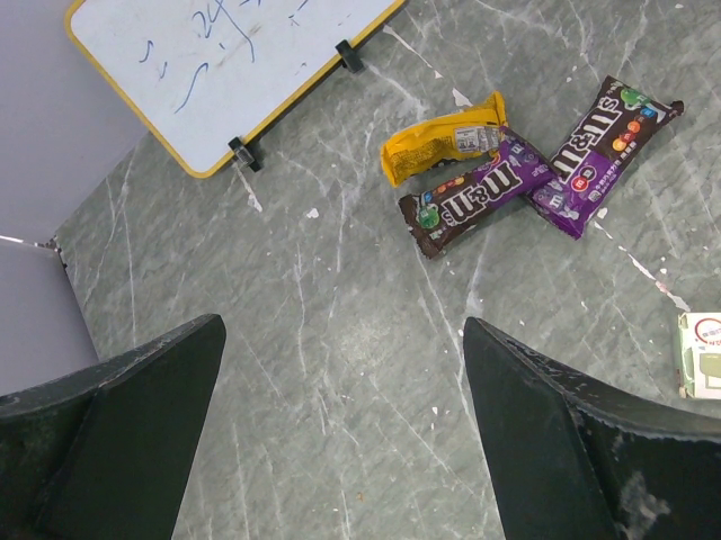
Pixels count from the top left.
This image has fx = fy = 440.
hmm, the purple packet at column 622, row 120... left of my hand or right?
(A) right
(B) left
A
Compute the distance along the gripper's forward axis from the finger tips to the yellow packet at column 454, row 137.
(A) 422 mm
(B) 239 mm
B
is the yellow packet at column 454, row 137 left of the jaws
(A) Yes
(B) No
B
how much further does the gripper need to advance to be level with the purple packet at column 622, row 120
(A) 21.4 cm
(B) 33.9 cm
A
